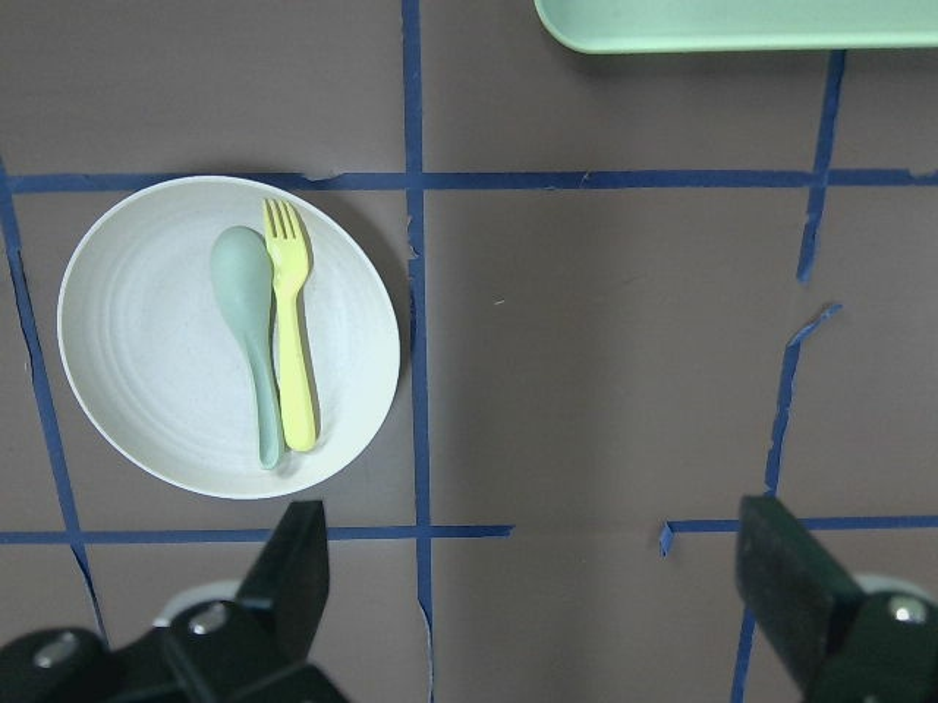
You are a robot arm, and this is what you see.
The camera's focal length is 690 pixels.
> To centre the plate located at x=157, y=374 in the photo, should the plate located at x=157, y=374 be slid left or right, as seen from the camera?
Right.
> If this photo were printed and then turned round through a full circle, which side would the plate located at x=157, y=374 be on, left or right?
Left.
